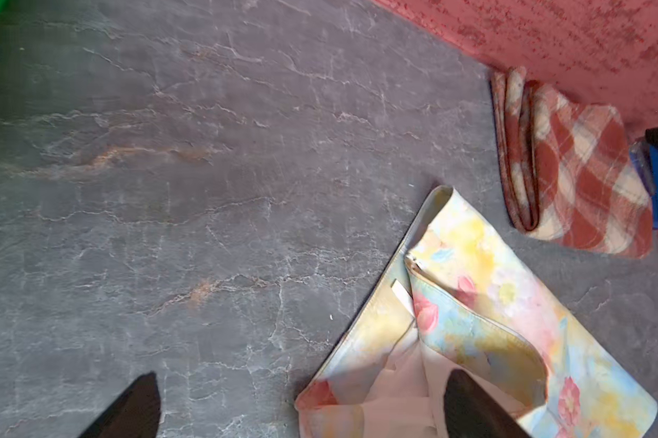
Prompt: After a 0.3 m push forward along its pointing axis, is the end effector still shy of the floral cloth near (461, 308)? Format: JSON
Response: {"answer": false}

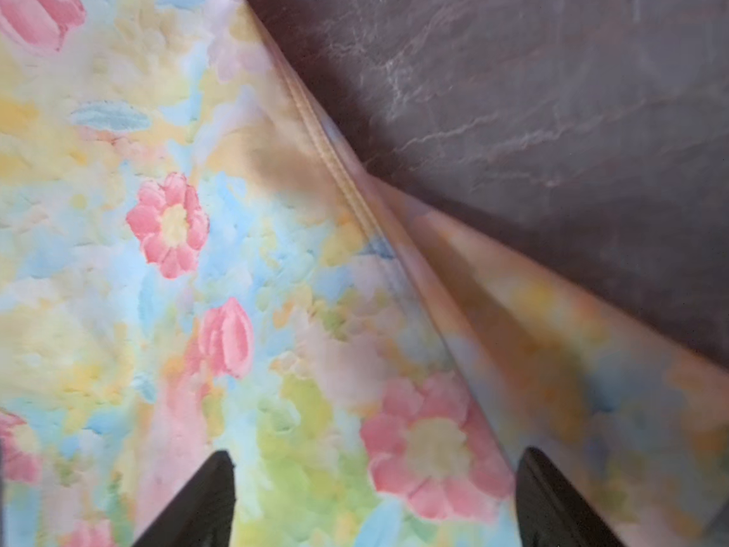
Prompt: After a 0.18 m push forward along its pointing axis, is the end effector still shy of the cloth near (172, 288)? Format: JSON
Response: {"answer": false}

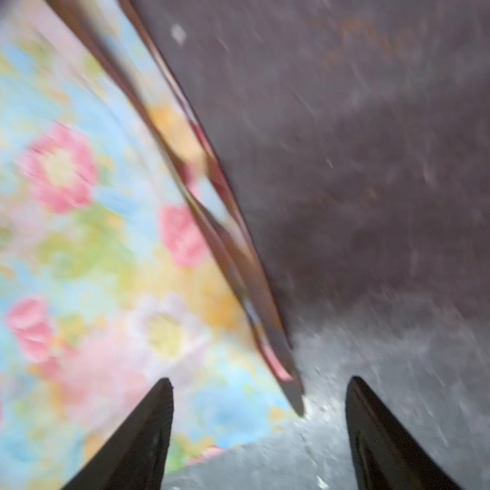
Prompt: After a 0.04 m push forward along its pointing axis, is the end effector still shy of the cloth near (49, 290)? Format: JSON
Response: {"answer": true}

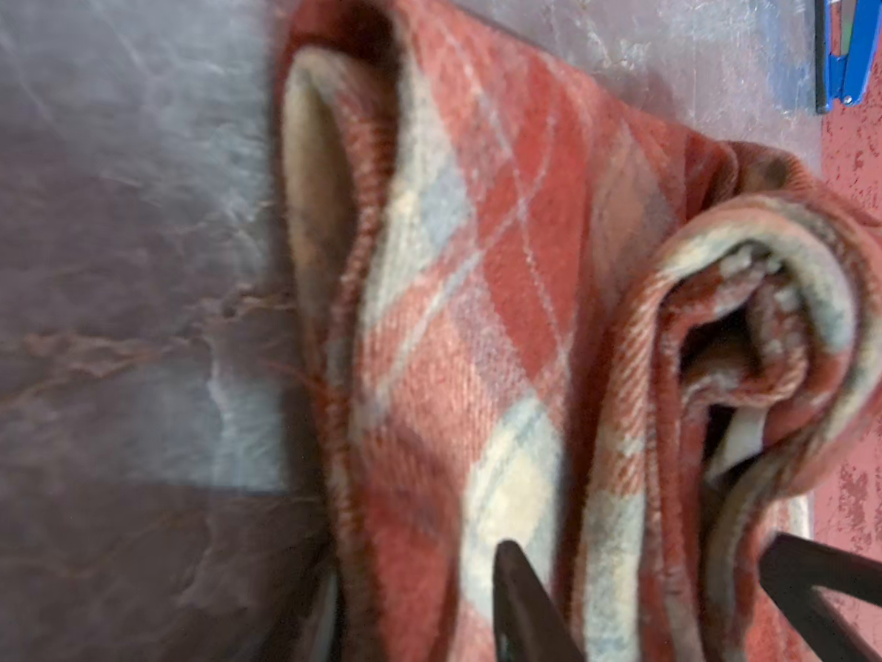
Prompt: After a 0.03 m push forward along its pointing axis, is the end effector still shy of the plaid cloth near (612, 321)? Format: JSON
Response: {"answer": true}

